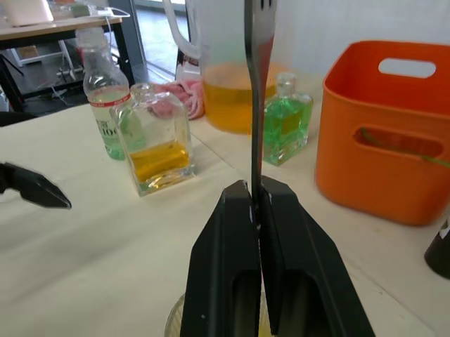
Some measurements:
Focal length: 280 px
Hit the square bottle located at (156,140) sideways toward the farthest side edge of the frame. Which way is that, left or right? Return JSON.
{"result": "right"}
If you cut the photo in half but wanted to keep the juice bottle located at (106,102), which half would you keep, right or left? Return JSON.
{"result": "left"}
